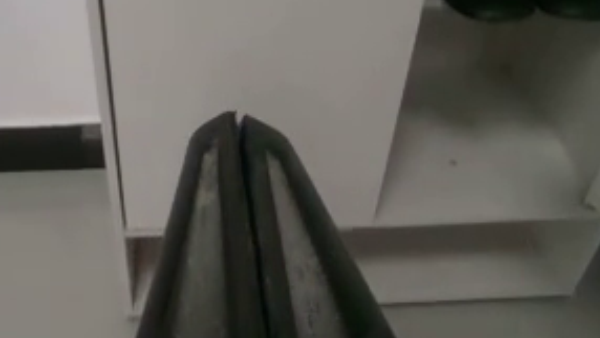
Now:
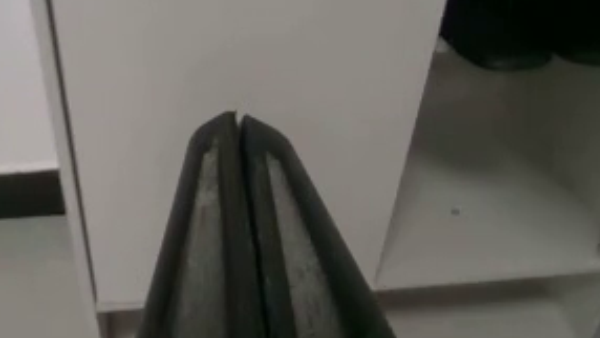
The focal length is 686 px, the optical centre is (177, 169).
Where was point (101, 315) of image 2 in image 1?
[129, 242]
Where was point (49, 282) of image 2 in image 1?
[81, 224]
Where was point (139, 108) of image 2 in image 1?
[169, 44]
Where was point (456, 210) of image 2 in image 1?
[453, 161]
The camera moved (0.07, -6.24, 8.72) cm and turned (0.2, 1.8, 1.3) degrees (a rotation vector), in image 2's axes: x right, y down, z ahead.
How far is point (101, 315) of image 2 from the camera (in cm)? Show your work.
In image 1: (129, 242)
Lens distortion: small
Without the rotation = (129, 242) rotated by (-0.2, -1.8, -1.3) degrees = (109, 246)
Parallax in y = 246 − 315 = -69 px
Pixels from centre = 246 − 169 = 77 px
Depth = (focal length × move down − pixels from centre × move ahead) / parallax = (686 × (-6.24) − 77 × 8.72) / (-69) = (-4280.64 − 671.44) / (-69) = -4952.08 / (-69) = 71.8 cm
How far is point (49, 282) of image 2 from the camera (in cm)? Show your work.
In image 1: (81, 224)
Lens distortion: small
Without the rotation = (81, 224) rotated by (-0.2, -1.8, -1.3) degrees = (60, 229)
Parallax in y = 229 − 282 = -53 px
Pixels from centre = 229 − 169 = 60 px
Depth = (focal length × move down − pixels from centre × move ahead) / parallax = (686 × (-6.24) − 60 × 8.72) / (-53) = (-4280.64 − 523.2) / (-53) = -4803.84 / (-53) = 90.6 cm
